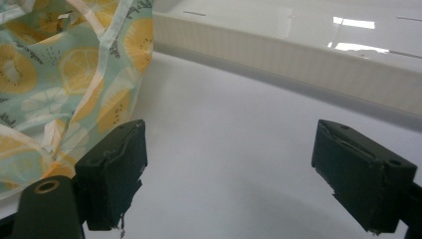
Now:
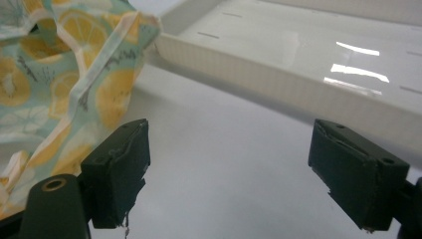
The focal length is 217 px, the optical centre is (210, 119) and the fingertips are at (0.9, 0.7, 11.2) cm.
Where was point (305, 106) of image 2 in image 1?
[303, 78]
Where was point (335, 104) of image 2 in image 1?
[335, 72]
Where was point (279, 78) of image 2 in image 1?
[276, 49]
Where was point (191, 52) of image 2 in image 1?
[182, 29]
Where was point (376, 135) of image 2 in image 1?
[379, 103]
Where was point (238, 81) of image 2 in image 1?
[231, 56]
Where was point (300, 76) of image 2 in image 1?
[295, 44]
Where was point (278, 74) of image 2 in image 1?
[275, 45]
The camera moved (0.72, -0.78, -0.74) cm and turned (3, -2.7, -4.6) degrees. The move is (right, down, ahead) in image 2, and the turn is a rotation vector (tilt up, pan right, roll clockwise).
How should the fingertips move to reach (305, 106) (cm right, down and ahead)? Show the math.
Same point in image 1: (303, 78)
Lens distortion: small
With the camera's turn undone = (303, 78) rotated by (-3, 2.7, 4.6) degrees = (317, 97)
Parallax in x = 317 - 305 = 12 px
Pixels from centre = 317 - 210 = 107 px
Depth = (focal length * move right - pixels from centre * move ahead) / parallax = (217 * 0.72 - 107 * (-0.74)) / 12 = (156.24 - (-79.18)) / 12 = 235.42 / 12 = 19.6 cm
Right of the camera = (x - centre x) * depth / focal length = (305 - 210) * 19.6 / 217 = 8.6 cm
Down from the camera = (y - centre y) * depth / focal length = (106 - 119) * 19.6 / 217 = -1.2 cm
From the fingertips = (right, down, depth) - fingertips = (8.6, -1.2, 19.6) - (0.9, 0.7, 11.2) = (7.7, -1.9, 8.4) cm
Would closing now pinch that exact spot? no
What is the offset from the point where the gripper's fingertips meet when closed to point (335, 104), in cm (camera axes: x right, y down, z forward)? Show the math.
Same point in image 1: (335, 72)
Lens distortion: small
With the camera's turn undone = (335, 72) rotated by (-3, 2.7, 4.6) degrees = (351, 93)
Parallax in x = 351 - 335 = 16 px
Pixels from centre = 351 - 210 = 141 px
Depth = (focal length * move right - pixels from centre * move ahead) / parallax = (217 * 0.72 - 141 * (-0.74)) / 16 = (156.24 - (-104.34)) / 16 = 260.58 / 16 = 16.3 cm
Right of the camera = (x - centre x) * depth / focal length = (335 - 210) * 16.3 / 217 = 9.4 cm
Down from the camera = (y - centre y) * depth / focal length = (104 - 119) * 16.3 / 217 = -1.1 cm
From the fingertips = (right, down, depth) - fingertips = (9.4, -1.1, 16.3) - (0.9, 0.7, 11.2) = (8.5, -1.8, 5.1) cm
Would closing now pinch that exact spot? no
